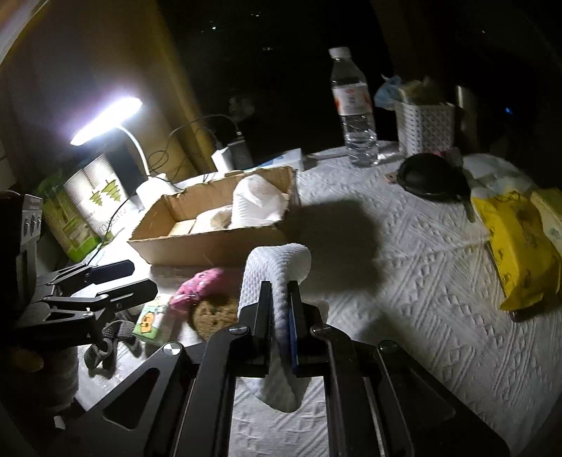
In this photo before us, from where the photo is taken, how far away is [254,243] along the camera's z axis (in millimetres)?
228

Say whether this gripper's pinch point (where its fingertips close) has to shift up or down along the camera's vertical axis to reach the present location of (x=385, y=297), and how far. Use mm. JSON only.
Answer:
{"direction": "down", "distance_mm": 29}

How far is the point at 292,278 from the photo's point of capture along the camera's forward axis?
0.396 feet

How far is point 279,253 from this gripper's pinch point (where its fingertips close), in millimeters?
22

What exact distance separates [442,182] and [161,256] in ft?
1.369

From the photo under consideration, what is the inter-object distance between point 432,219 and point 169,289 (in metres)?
0.371

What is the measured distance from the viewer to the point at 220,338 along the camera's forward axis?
69mm

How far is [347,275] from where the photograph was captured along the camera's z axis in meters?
0.215

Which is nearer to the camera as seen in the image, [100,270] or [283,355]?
[283,355]

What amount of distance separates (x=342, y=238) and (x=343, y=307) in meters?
0.093

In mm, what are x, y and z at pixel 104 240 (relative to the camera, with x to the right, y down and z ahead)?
(-474, 31, 444)

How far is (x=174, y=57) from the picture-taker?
0.417 meters

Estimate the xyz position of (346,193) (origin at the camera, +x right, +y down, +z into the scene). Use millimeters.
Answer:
(106, -57, 324)

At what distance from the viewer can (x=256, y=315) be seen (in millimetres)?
87

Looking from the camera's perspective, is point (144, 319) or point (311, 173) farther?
point (311, 173)

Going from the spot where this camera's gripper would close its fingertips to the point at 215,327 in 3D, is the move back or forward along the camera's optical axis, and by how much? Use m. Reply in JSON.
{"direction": "forward", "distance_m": 0.049}

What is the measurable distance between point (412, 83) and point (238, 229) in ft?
1.201

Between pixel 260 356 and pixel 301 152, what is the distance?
17.21 inches

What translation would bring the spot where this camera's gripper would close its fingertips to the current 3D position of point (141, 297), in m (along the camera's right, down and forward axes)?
(-0.111, 0.018, 0.012)

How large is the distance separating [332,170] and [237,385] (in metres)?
0.373

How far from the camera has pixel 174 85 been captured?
1.537 ft

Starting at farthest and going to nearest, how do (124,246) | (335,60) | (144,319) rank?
(124,246) > (335,60) > (144,319)

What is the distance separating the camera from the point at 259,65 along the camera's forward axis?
1.660 feet

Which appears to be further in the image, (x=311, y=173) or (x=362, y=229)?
(x=311, y=173)

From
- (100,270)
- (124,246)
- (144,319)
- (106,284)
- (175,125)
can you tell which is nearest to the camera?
(100,270)

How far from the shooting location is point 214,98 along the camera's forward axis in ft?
1.855

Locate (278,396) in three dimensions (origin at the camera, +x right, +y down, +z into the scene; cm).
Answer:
(0.0, 7.2, 7.3)
